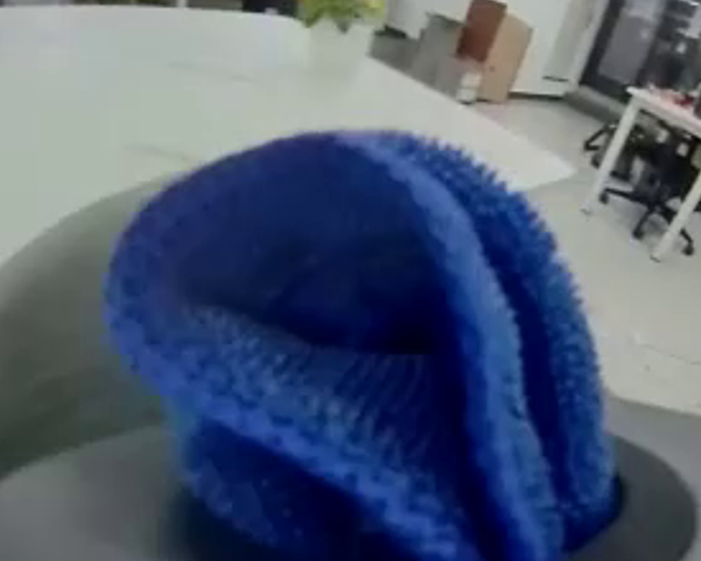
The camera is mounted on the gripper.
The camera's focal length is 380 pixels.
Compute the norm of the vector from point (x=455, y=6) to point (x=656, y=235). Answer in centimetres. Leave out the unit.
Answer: 290.4
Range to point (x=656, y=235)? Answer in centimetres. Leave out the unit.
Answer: 190.2
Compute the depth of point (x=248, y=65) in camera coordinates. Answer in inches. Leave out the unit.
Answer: 15.1
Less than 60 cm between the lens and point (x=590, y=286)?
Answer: nope
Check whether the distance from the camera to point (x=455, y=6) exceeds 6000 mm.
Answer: nope
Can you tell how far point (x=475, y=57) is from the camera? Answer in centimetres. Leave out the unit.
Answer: 310.1
